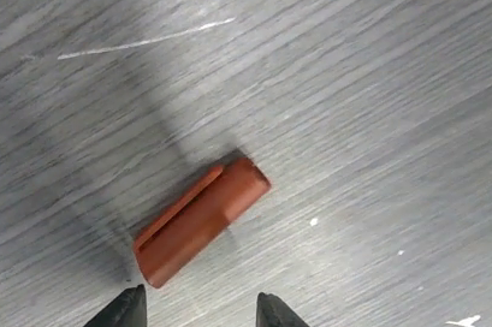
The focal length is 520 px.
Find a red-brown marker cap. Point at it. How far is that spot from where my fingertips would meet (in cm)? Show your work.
Where the fingertips would meet: at (199, 300), depth ≈ 14.9 cm
Red-brown marker cap: at (201, 223), depth ≈ 13.6 cm
Ahead = object depth - fingertip depth = 13.6 - 14.9 = -1.3 cm
Right of the fingertips ≈ 0.1 cm
Down from the fingertips ≈ -2.2 cm
Straight-line distance = sqrt(ahead^2 + right^2 + down^2) = sqrt((-1.3)^2 + 0.1^2 + (-2.2)^2) = 2.6 cm
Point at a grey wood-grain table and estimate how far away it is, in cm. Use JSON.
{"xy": [420, 90], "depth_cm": 13.7}
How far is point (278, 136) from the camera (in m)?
0.133
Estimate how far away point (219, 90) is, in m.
0.119
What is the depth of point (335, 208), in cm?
15.9
